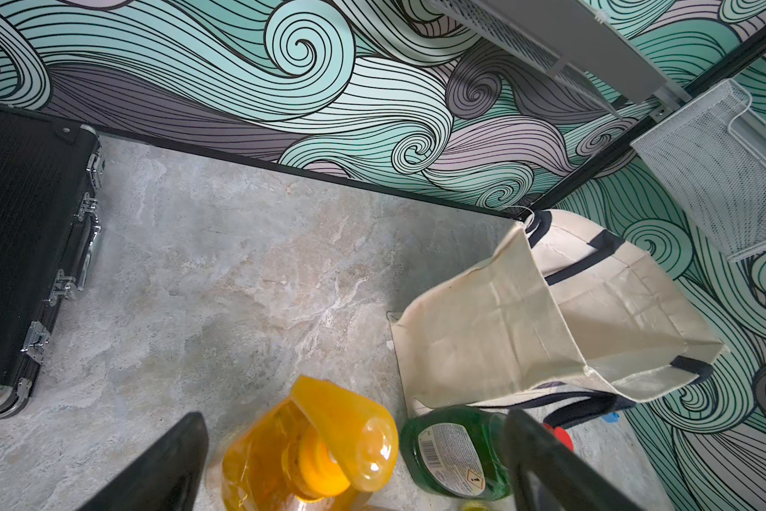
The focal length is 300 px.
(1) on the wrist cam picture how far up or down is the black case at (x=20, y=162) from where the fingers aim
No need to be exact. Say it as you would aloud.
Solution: up by three centimetres
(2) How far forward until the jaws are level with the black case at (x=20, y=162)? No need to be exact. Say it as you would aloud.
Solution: twenty-five centimetres
